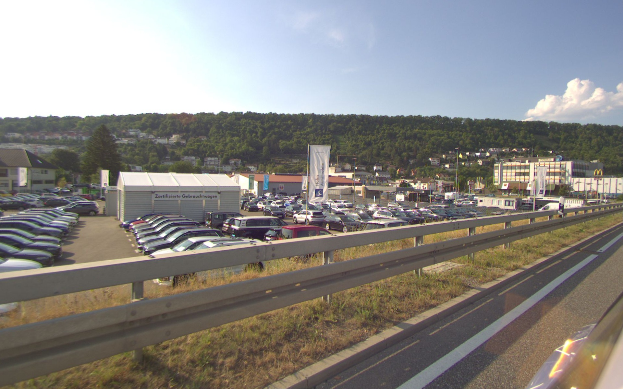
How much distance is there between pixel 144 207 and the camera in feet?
104

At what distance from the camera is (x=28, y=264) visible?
492 inches

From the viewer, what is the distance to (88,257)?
58.6 feet

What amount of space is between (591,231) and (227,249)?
13358 millimetres

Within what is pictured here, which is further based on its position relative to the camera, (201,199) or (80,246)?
(201,199)

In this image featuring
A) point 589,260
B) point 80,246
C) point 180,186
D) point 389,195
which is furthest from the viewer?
point 389,195

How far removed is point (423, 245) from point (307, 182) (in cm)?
1588

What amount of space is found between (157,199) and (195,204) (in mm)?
3790

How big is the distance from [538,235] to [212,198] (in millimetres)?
31034

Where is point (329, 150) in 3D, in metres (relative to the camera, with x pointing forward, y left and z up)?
(23.15, -1.57, 2.80)

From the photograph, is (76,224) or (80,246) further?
(76,224)

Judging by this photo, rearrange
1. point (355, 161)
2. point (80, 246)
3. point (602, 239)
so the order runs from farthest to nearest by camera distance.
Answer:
1. point (355, 161)
2. point (80, 246)
3. point (602, 239)

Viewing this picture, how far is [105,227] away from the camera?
3046 cm

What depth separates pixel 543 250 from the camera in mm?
7301

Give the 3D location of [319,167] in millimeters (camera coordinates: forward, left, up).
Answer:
(23309, -869, 1634)

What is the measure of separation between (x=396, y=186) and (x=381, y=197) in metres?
5.41

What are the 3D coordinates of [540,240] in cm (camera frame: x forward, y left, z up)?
(848, -613, -127)

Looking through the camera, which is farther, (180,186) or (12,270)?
(180,186)

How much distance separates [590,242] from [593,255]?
2.55m

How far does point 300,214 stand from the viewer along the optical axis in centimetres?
3568

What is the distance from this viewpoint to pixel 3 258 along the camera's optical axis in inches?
508

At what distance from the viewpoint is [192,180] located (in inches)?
1421

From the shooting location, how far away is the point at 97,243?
72.0ft
